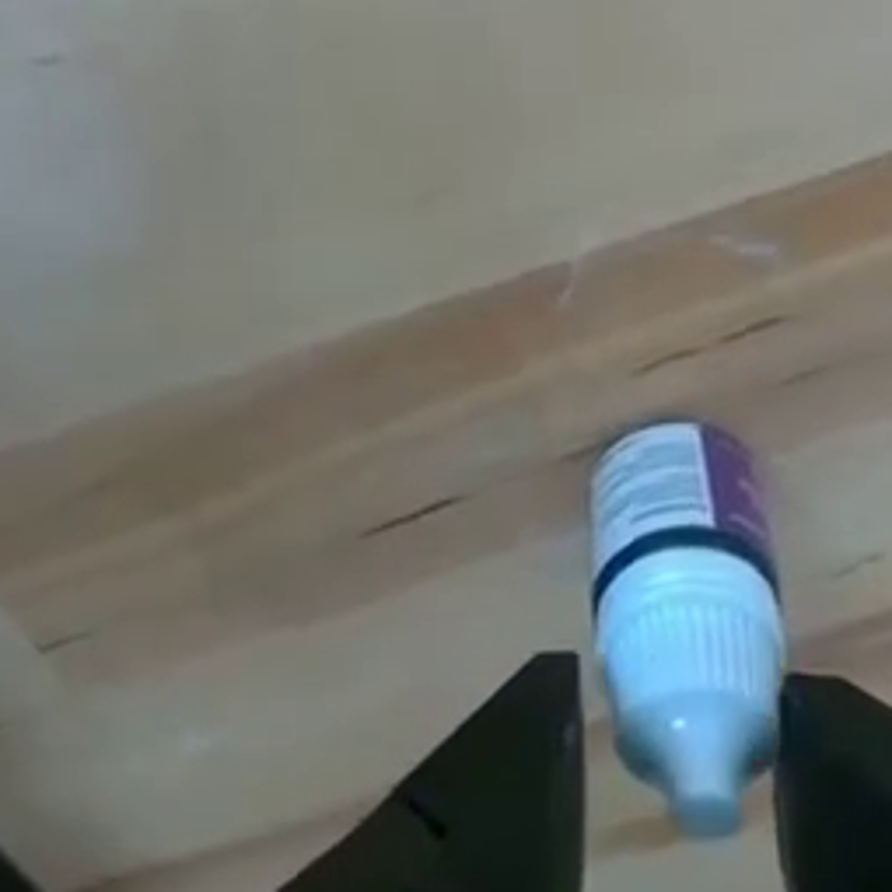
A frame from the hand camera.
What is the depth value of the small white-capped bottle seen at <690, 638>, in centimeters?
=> 10.1 centimeters
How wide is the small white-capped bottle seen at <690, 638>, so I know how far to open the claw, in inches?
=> 0.7 inches
